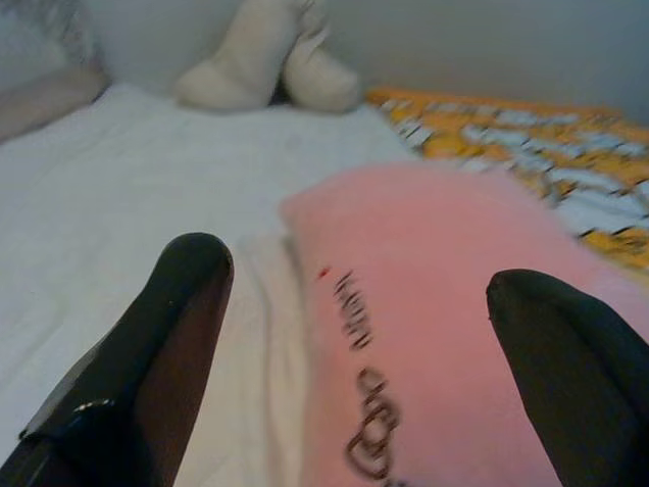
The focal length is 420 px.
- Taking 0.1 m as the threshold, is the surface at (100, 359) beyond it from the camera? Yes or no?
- No
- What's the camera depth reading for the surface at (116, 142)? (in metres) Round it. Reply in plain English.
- From the lens, the surface at (116, 142) is about 0.79 m away.
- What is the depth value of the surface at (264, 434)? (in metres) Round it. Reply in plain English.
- In camera coordinates, the surface at (264, 434) has a depth of 0.29 m.
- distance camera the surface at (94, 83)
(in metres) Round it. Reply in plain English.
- The surface at (94, 83) appears at a camera distance of 1.06 m.
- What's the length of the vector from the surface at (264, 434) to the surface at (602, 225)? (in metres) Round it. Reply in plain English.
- As the crow flies, the surface at (264, 434) to the surface at (602, 225) is 0.57 m.
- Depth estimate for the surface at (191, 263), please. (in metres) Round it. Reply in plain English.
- Judging by eye, the surface at (191, 263) is 0.09 m from the camera.
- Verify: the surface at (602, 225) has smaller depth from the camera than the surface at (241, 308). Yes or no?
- No
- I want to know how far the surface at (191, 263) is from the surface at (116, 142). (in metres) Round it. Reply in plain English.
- Measured in 3D, the distance from the surface at (191, 263) to the surface at (116, 142) is 0.82 m.
